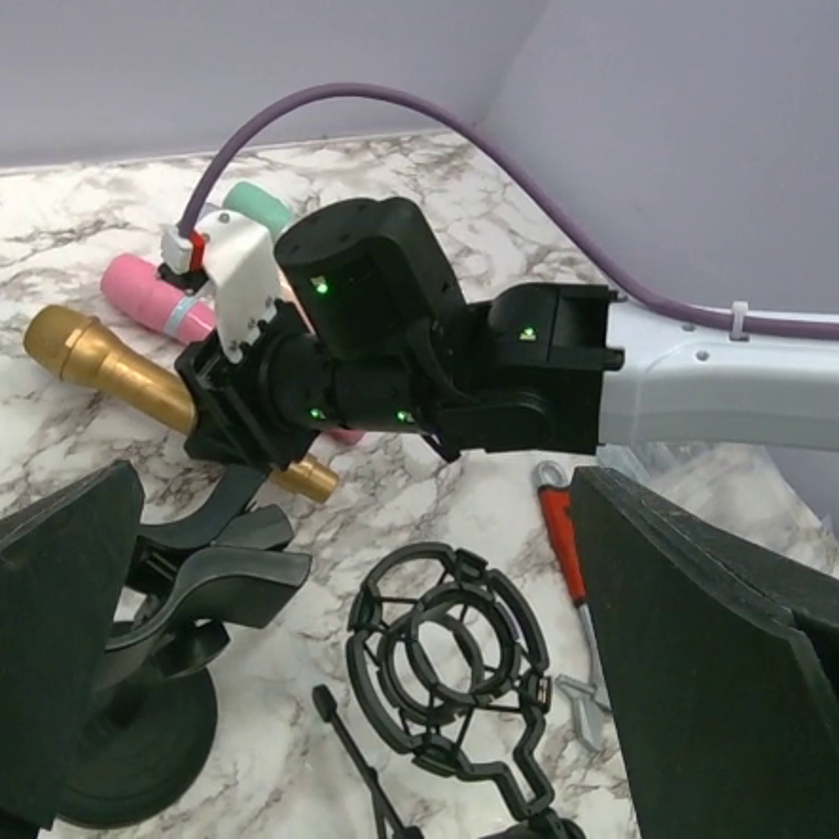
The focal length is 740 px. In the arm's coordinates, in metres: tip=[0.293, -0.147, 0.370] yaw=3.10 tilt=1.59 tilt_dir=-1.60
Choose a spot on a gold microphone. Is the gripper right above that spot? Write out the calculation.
Gold microphone: pixel (72, 345)
Spot straight below the gripper: (135, 822)
Offset right in the image ≈ -0.106 m
Offset up in the image ≈ 0.257 m
Image right, in the arm's axes = (cos(yaw), sin(yaw)) = (cos(3.10), sin(3.10)) = (-0.999, 0.042)
Image up, in the arm's axes = (-sin(yaw), cos(yaw)) = (-0.042, -0.999)
Move = offset right × image right + offset up × image up = -0.106 × (-0.999, 0.042) + 0.257 × (-0.042, -0.999) = (0.095, -0.261) m
Target = tip + move = (0.293, -0.147) + (0.095, -0.261) = (0.388, -0.408) m
Length of the move = √(0.095² + (-0.261)²) = 0.278 m
Lined up (within 0.02 m)? 0.278 ≥ 0.02, so no
